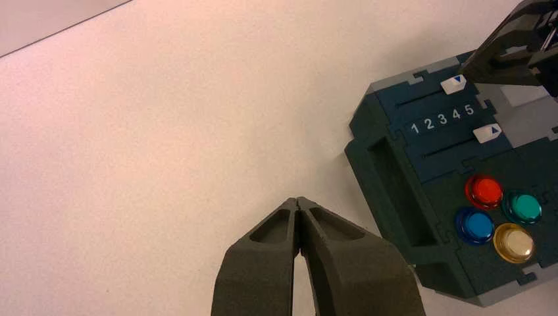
Which of the two, the top slider seen at (455, 83) or the point at (137, 294), is further from the camera?

the point at (137, 294)

How far does the point at (369, 32) lie from the point of view of this shot in cm?

approximately 40.2 cm

Is the point at (446, 185) nearer the camera than the point at (306, 68) is?

yes

The point at (56, 295) is how far from the camera in cm?

approximately 31.0 cm

